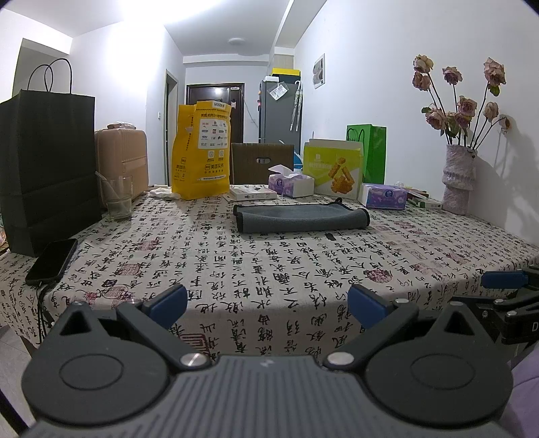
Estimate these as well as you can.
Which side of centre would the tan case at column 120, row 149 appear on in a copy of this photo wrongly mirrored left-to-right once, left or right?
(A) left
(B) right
(B) right

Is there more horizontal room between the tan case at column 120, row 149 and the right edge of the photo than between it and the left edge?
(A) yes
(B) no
(A) yes

